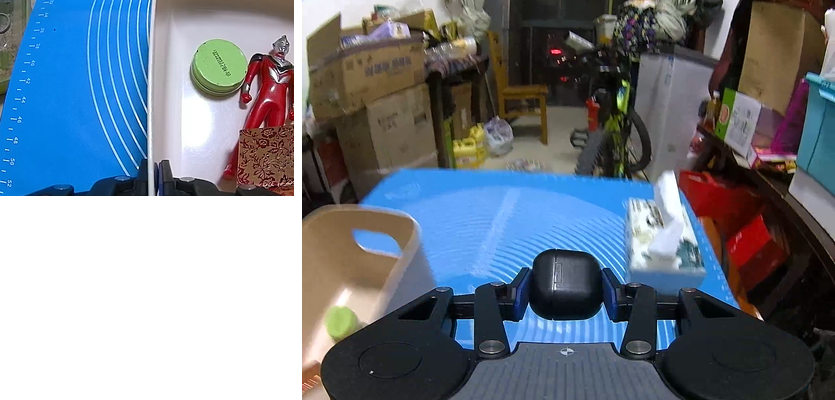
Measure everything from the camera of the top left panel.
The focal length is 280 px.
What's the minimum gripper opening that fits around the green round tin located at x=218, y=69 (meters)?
around 0.048 m

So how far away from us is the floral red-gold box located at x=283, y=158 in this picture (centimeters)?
around 18.0 cm

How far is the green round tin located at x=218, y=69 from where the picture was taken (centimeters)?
around 23.2 cm

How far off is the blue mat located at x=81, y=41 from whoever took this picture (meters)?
around 0.265 m

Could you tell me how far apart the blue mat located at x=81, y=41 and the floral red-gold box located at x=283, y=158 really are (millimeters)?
around 209 mm

